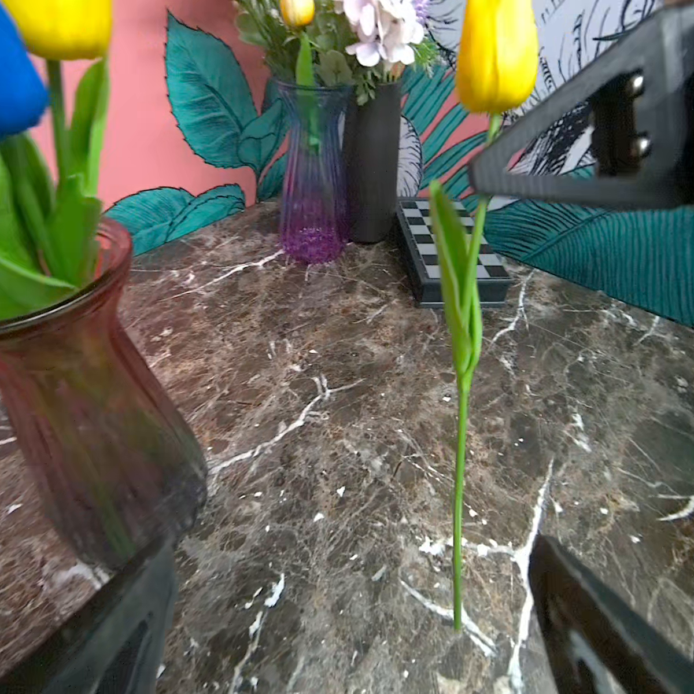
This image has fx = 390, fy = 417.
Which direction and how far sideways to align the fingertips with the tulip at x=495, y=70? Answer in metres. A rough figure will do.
Right by 0.06 m.

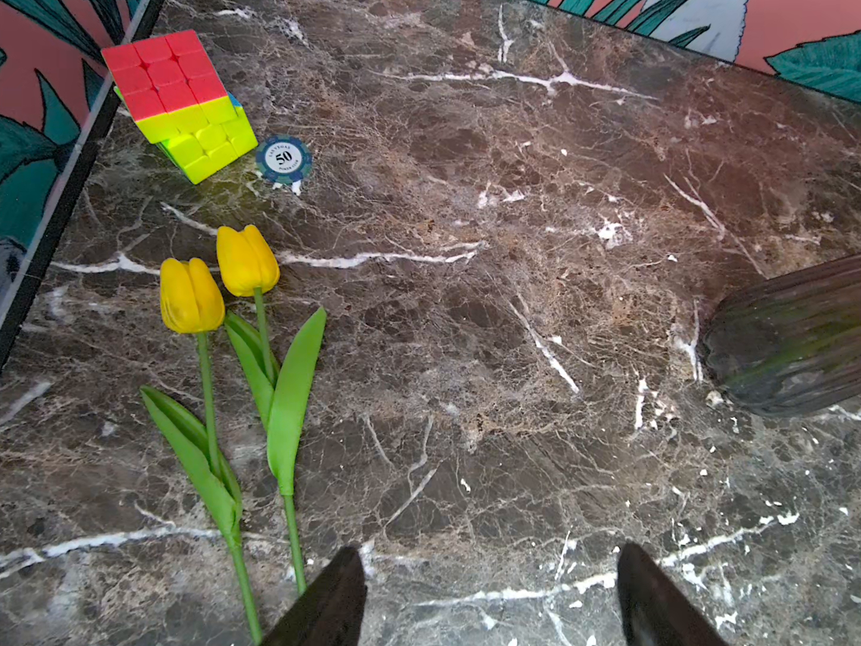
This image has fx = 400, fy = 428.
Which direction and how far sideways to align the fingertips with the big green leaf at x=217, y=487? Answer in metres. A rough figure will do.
Left by 0.16 m.

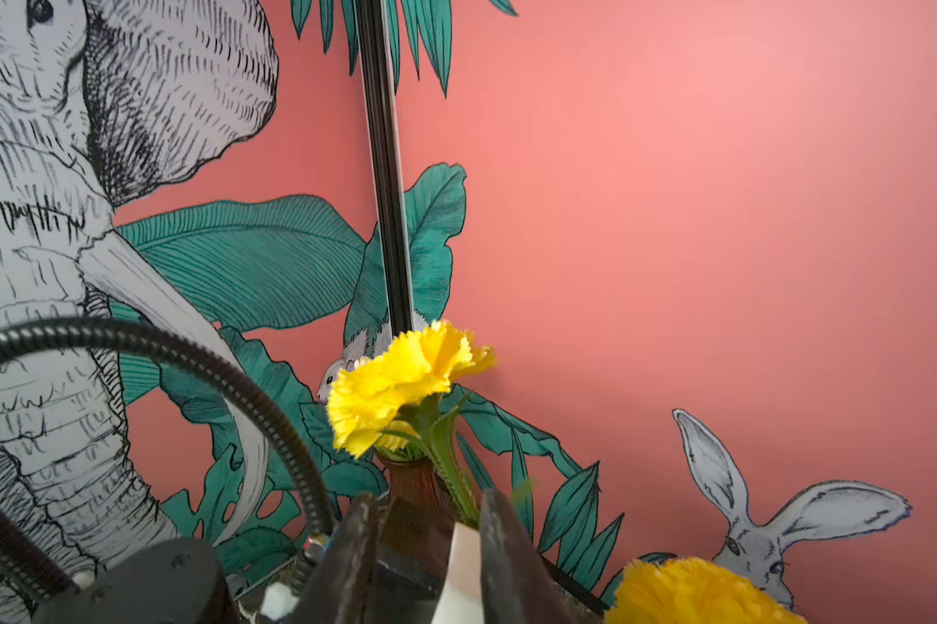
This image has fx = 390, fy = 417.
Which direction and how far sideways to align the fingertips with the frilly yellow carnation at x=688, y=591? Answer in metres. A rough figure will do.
Right by 0.11 m.

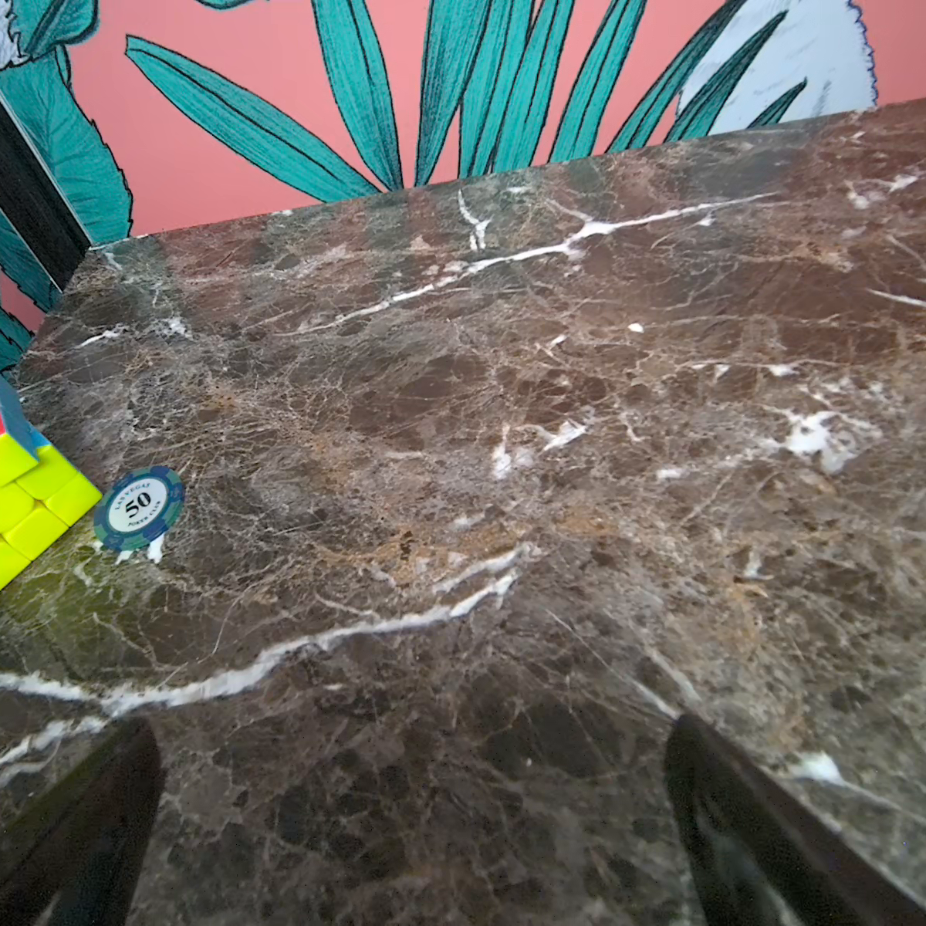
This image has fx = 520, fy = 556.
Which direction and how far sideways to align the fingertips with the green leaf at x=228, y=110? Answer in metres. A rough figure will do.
Left by 0.13 m.

